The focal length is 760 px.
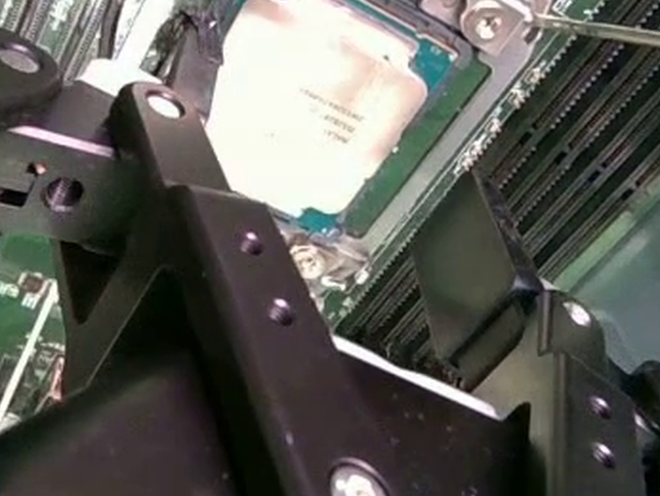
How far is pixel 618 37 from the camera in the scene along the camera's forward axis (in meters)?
0.132

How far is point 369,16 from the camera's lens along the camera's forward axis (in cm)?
14.6

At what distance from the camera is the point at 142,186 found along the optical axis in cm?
10.1

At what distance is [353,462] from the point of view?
2.73 inches

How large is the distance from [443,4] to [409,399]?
9.0 cm

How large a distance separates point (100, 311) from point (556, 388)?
0.062 m

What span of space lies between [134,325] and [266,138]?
0.074 metres

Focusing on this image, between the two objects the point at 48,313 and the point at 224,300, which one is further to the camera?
the point at 48,313

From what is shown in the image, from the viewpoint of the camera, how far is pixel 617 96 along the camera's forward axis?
16.6 cm

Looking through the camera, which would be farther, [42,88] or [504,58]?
[504,58]

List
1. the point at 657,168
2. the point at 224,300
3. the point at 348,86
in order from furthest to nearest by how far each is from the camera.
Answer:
the point at 657,168, the point at 348,86, the point at 224,300

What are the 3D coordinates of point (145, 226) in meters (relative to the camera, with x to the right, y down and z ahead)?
(-0.024, -0.003, 0.097)

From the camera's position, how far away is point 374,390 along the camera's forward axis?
9.0cm

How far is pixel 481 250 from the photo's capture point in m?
0.136

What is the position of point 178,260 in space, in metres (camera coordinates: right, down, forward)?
(-0.018, 0.001, 0.087)

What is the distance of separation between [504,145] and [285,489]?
12.6 centimetres

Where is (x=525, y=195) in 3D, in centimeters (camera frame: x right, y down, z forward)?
(4.6, -1.3, 18.2)

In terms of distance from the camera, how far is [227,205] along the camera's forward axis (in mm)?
92

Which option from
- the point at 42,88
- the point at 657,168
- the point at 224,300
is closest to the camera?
the point at 224,300

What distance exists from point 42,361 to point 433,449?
152 millimetres

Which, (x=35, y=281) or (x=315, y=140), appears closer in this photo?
(x=315, y=140)

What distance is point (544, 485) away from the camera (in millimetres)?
85

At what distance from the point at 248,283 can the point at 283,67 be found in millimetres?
79
